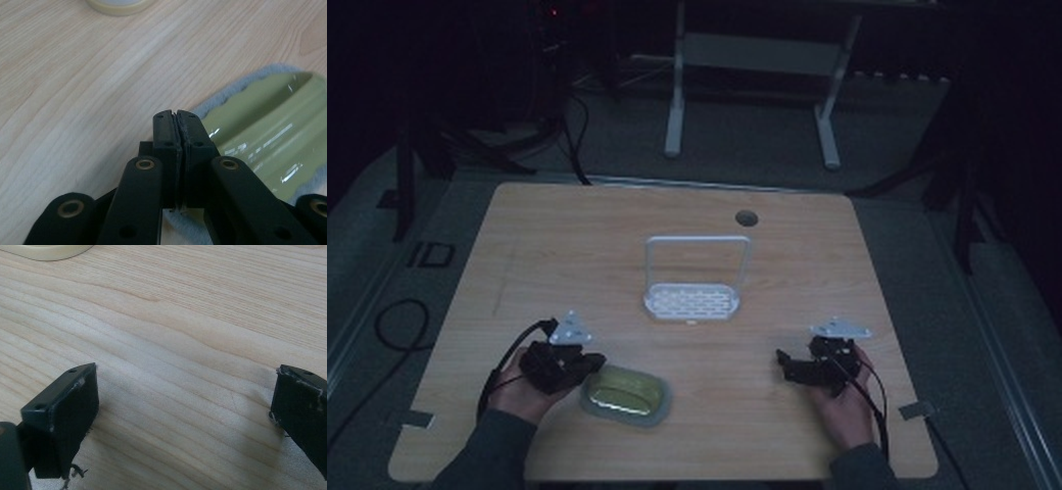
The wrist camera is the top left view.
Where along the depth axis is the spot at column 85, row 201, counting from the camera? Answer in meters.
~0.059 m

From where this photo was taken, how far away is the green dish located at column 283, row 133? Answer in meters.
~0.146 m

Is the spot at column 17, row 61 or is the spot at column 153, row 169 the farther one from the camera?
The spot at column 17, row 61

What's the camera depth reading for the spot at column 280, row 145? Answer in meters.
~0.142 m

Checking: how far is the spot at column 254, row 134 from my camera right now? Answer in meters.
~0.141 m

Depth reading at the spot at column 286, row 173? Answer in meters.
~0.140 m

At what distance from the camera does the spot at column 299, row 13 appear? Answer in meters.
~0.210 m

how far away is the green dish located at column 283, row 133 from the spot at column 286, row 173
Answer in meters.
~0.025 m

